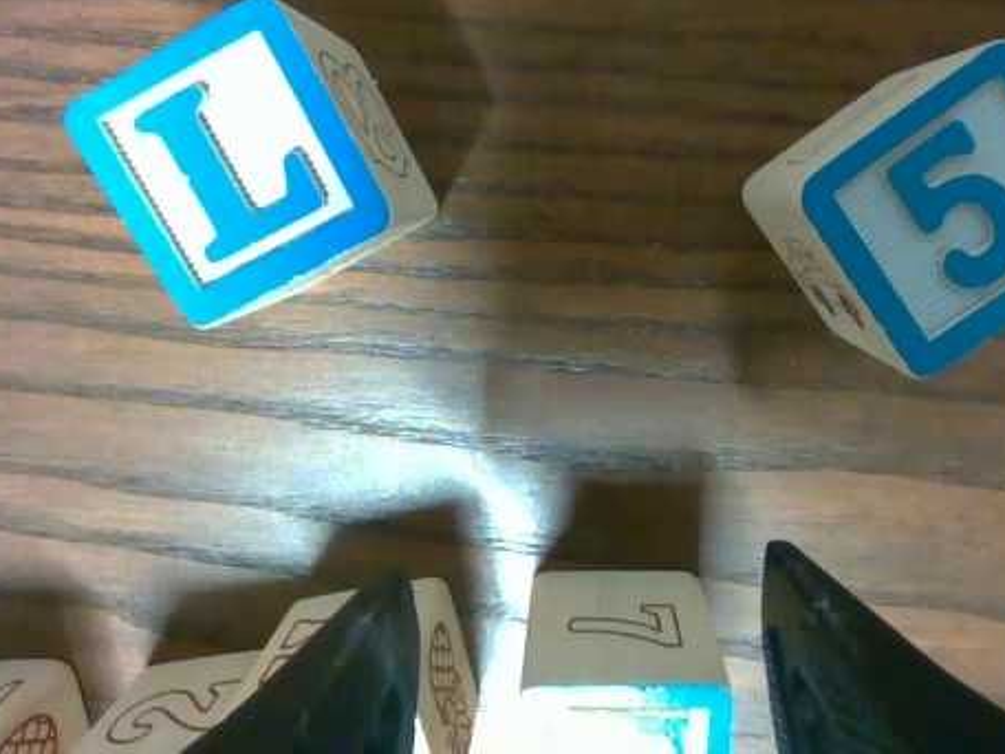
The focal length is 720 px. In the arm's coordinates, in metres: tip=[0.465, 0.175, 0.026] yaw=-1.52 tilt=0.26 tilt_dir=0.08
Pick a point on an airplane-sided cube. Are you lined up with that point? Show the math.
Airplane-sided cube: at (627, 691)
Where the gripper would land: (569, 521)
Offset right in the image: about 0.008 m
Offset up in the image: about -0.012 m
Image right, in the arm's axes = (cos(yaw), sin(yaw)) = (cos(-1.52), sin(-1.52)) = (0.051, -0.999)
Image up, in the arm's axes = (-sin(yaw), cos(yaw)) = (0.999, 0.051)
Move = offset right * image right + offset up * image up = 0.008 * (0.051, -0.999) + (-0.012) * (0.999, 0.051) = (-0.012, -0.009) m
Goal = tip + move = (0.465, 0.175) + (-0.012, -0.009) = (0.453, 0.166) m
Length of the move = sqrt((-0.012)^2 + (-0.009)^2) = 0.015 m
Lined up (within 0.02 m)? 0.015 < 0.02, so yes
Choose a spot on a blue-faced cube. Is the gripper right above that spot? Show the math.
Blue-faced cube: at (239, 139)
Where the gripper would land: (569, 521)
Offset right in the image: about -0.038 m
Offset up in the image: about 0.061 m
Image right, in the arm's axes = (cos(yaw), sin(yaw)) = (cos(-1.52), sin(-1.52)) = (0.051, -0.999)
Image up, in the arm's axes = (-sin(yaw), cos(yaw)) = (0.999, 0.051)
Move = offset right * image right + offset up * image up = -0.038 * (0.051, -0.999) + 0.061 * (0.999, 0.051) = (0.059, 0.041) m
Goal = tip + move = (0.465, 0.175) + (0.059, 0.041) = (0.524, 0.216) m
Length of the move = sqrt(0.059^2 + 0.041^2) = 0.072 m
Lined up (within 0.02 m)? 0.072 >= 0.02, so no
